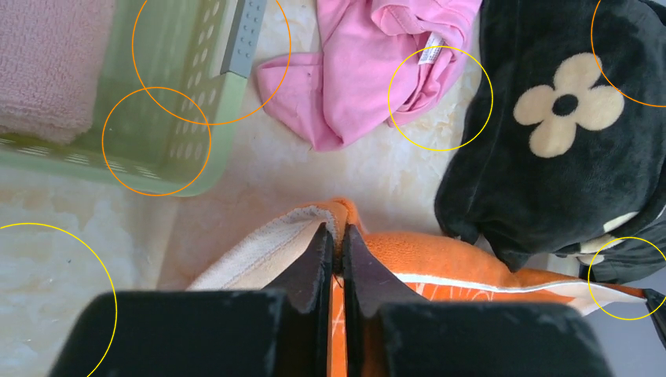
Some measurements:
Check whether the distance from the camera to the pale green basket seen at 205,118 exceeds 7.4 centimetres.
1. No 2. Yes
2.
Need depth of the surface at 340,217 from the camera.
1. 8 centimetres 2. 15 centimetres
2.
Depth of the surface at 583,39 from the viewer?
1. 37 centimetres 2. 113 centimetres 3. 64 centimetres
1.
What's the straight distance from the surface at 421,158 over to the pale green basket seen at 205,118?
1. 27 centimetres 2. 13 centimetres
1.
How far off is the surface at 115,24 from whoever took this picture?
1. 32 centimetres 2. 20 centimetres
2.
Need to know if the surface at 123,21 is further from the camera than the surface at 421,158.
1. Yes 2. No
2.
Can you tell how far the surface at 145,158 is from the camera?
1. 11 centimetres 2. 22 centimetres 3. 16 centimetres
2.
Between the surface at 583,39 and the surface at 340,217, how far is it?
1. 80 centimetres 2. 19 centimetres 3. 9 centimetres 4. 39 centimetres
4.
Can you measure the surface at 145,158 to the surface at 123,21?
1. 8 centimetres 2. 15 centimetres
1.
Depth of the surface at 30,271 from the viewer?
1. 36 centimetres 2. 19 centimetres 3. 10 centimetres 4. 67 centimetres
2.
